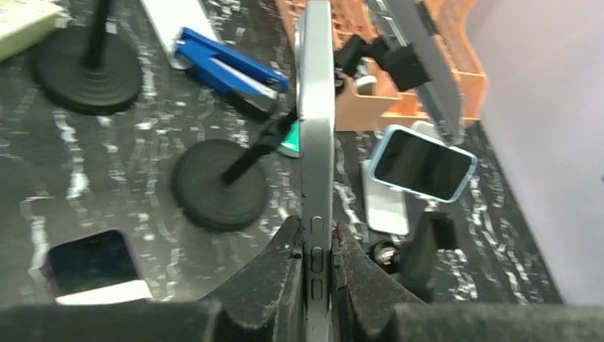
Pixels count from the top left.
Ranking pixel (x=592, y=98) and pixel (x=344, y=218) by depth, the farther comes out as pixel (x=592, y=98).
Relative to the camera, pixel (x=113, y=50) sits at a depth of 50 cm.
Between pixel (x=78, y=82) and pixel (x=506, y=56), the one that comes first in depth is pixel (x=78, y=82).
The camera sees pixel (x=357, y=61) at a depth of 33 cm.
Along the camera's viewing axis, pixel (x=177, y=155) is 50 cm out.
